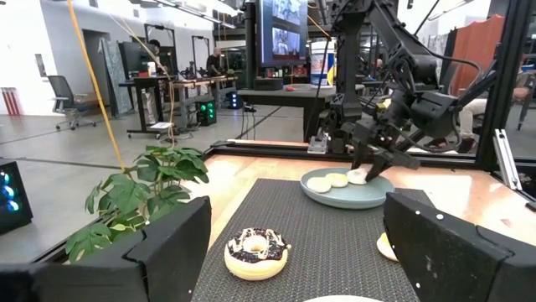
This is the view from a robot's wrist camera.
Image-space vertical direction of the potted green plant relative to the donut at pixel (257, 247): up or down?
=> up
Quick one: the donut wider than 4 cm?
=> Yes
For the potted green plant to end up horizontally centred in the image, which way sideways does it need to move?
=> right
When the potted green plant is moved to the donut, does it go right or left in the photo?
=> right
